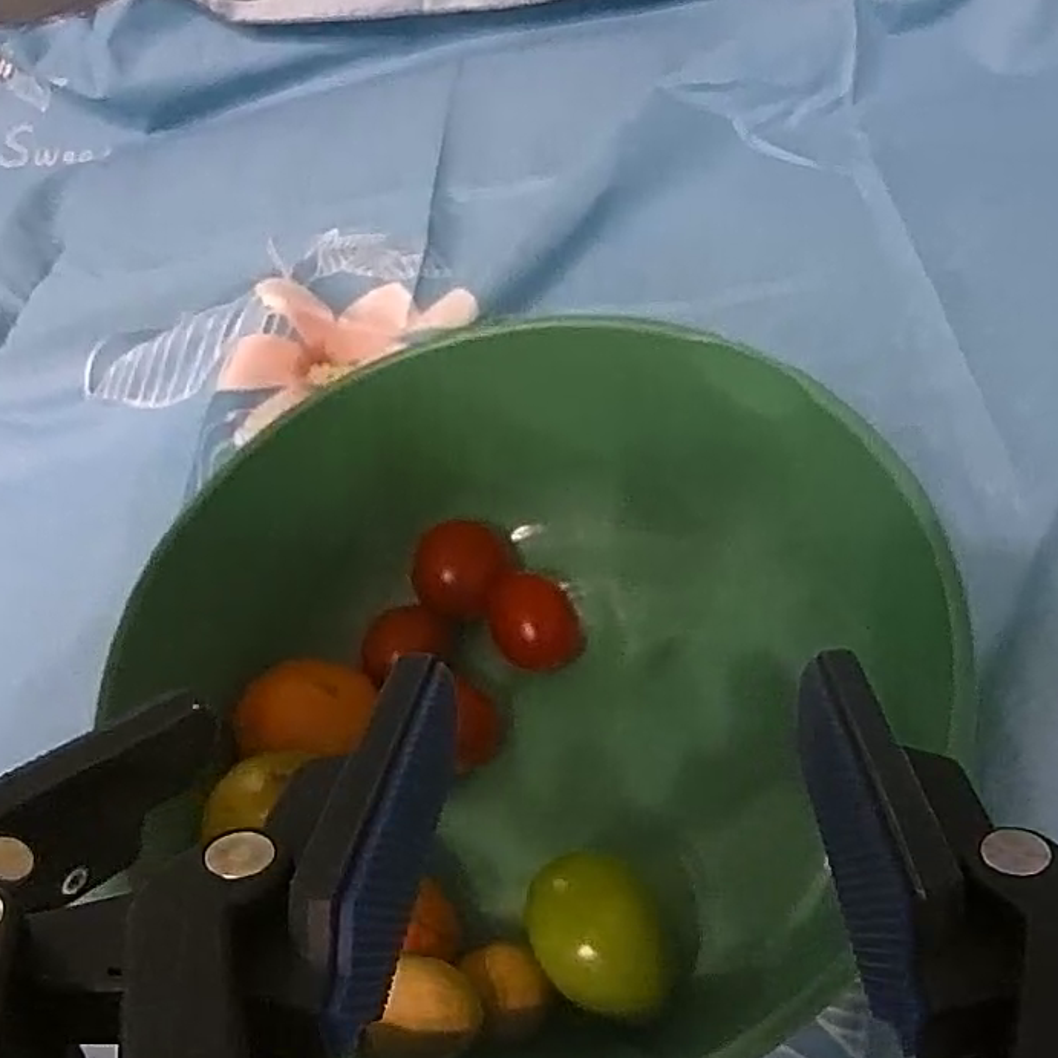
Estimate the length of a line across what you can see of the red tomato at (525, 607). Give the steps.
Actual span ≈ 3.0 cm
Opposite edges: (511, 573), (552, 667)
Span in pixels = √((552 - 511)² + (667 - 573)²) = 103 px
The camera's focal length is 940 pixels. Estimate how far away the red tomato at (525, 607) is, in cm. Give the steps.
Distance = focal length · actual span / span in pixels = 940 · 3.0 / 103 = 27.4 cm
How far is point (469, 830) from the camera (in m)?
0.24
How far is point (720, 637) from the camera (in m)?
0.27
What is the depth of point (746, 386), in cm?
24.5
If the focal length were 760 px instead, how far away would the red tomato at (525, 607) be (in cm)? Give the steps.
Distance = focal length · actual span / span in pixels = 760 · 3.0 / 103 = 22.1 cm
